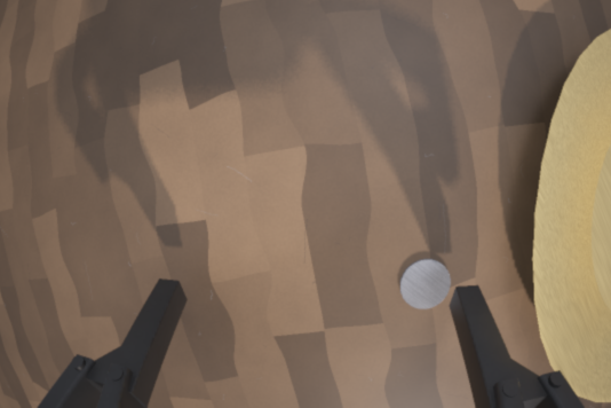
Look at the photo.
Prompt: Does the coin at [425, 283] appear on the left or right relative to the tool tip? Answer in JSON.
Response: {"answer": "right"}

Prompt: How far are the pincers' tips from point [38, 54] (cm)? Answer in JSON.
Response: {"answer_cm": 18.6}

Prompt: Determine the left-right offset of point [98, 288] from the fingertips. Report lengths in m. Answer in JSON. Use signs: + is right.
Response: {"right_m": -0.100}

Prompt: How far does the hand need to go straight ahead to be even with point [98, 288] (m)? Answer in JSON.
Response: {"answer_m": 0.008}

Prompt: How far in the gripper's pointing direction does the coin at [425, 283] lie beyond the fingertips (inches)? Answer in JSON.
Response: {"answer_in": 0.4}

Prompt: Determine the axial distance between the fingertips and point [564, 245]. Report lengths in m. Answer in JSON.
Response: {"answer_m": 0.009}

